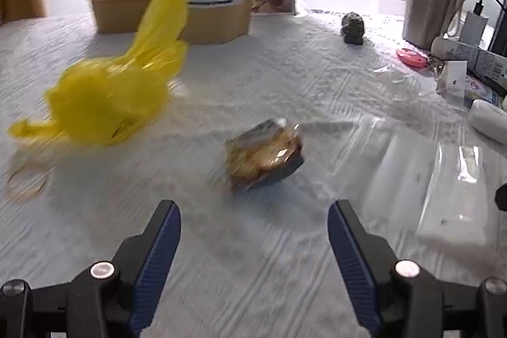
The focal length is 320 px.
Give the depth of the crumpled yellow plastic bag located at (118, 86) relative to the camera. No need to be exact.
Answer:
204 millimetres or so.
Find a crumpled snack wrapper and give the pixel.
Answer:
(264, 151)
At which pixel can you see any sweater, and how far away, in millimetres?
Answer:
I can't spot any sweater.
